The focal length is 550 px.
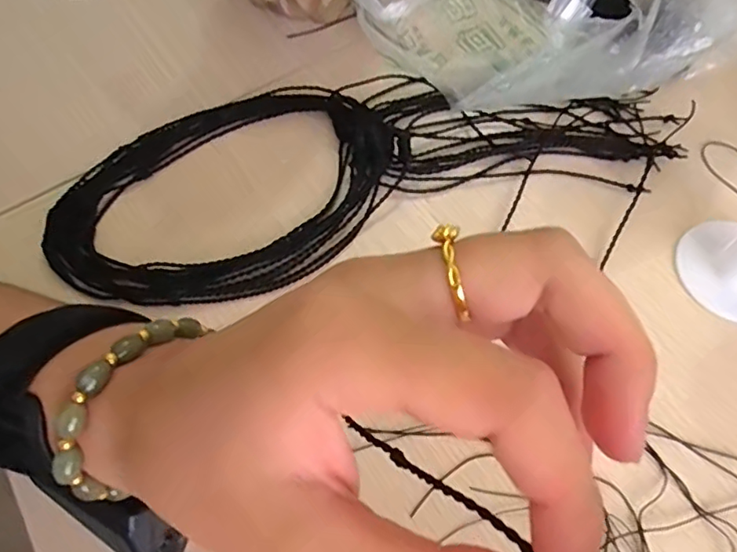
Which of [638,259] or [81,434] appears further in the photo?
[638,259]

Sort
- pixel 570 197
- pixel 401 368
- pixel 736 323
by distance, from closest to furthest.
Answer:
pixel 401 368 → pixel 736 323 → pixel 570 197

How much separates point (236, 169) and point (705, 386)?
0.269 meters

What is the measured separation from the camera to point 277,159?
0.325 meters

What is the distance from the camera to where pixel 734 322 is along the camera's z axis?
26.9 cm

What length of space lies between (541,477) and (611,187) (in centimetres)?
24.4

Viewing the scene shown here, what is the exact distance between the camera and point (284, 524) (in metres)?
0.118

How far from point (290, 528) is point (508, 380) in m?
0.057

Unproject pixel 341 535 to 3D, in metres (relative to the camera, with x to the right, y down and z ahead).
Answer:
(-0.006, 0.054, 0.115)

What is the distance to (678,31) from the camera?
9.85 inches

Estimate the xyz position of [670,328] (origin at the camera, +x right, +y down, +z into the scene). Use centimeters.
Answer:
(14.5, 2.5, 26.7)

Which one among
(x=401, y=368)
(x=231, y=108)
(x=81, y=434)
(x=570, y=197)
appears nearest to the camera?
(x=401, y=368)

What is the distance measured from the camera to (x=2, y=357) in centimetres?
17.2

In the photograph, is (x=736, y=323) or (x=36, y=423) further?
(x=736, y=323)

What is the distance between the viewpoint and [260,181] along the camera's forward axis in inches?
12.78

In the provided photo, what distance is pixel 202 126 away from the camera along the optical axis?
0.332 meters

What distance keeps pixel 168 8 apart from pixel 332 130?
171 mm

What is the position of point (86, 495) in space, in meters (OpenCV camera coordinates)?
(-0.080, 0.063, 0.158)

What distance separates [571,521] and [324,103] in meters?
0.284

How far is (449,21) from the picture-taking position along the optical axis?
0.364 m

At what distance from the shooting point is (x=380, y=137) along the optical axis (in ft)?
1.007
